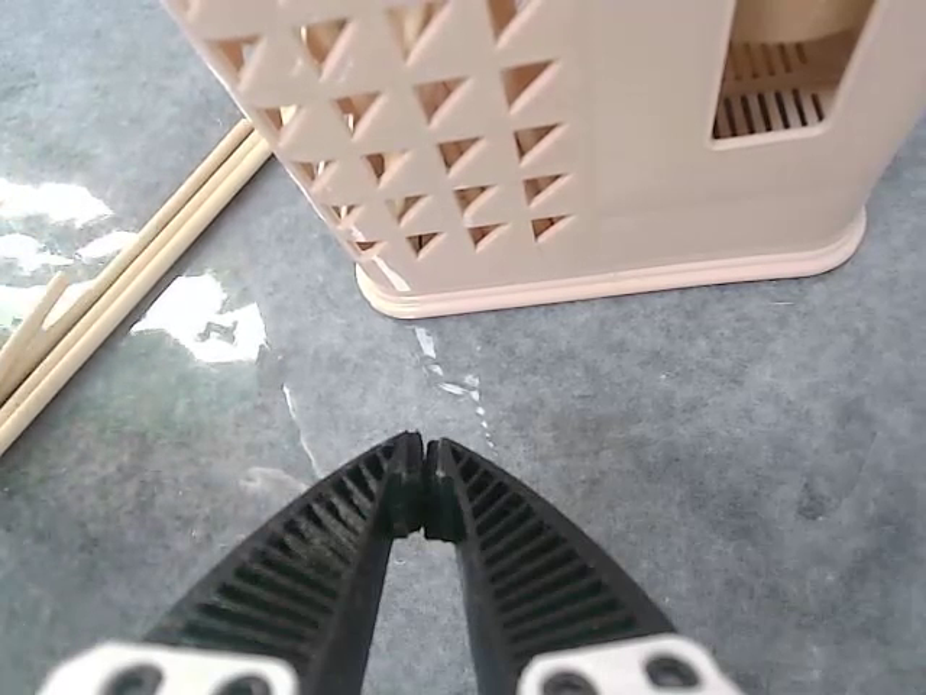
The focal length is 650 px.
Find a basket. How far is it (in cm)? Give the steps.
Position in the image: (624, 188)
Endpoints: (279, 159), (890, 159)
Size in the image = 890 - 279 = 611 px
Physical size ≈ 13.0 cm
Depth = focal length * physical size / size in the image = 650 * 13.0 / 611 = 13.8 cm
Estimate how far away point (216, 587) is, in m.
0.087
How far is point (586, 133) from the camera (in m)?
0.129
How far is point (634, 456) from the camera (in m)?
0.169
